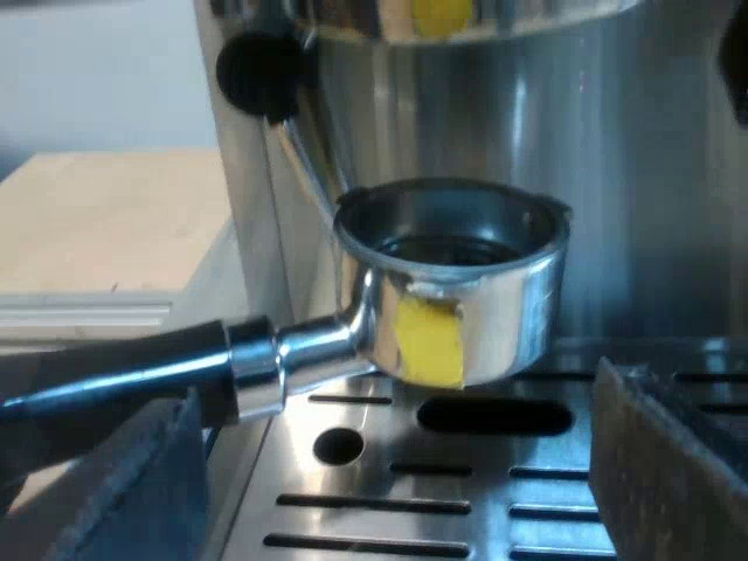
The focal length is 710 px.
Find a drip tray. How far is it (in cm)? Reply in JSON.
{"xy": [468, 492], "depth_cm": 24.0}
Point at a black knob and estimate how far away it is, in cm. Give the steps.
Location: (257, 70)
Edges: (216, 70), (299, 82)
Size in pixels = sqrt((299 - 216)^2 + (82 - 70)^2) = 84 px
Actual size ≈ 2.8 cm
Distance = focal length * actual size / size in pixels = 710 * 2.8 / 84 = 23.7 cm
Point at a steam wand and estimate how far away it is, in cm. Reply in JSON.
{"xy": [302, 165], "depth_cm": 25.5}
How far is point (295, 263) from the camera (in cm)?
29.6
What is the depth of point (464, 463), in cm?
24.9
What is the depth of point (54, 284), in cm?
48.7
